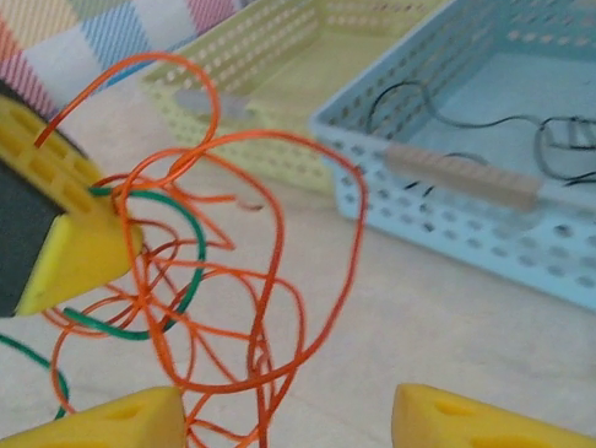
> Tell me: the point at (454, 306) or the point at (514, 11), which is nearer the camera?
the point at (454, 306)
> Tell me: the point at (453, 53) or the point at (573, 208), which is nearer the camera?
the point at (573, 208)
> Tell me: the point at (317, 436) or the point at (453, 21), which is nearer the camera?
the point at (317, 436)
> Could you tell me how far apart the point at (454, 306) and the point at (514, 11) really are?
31.6 cm
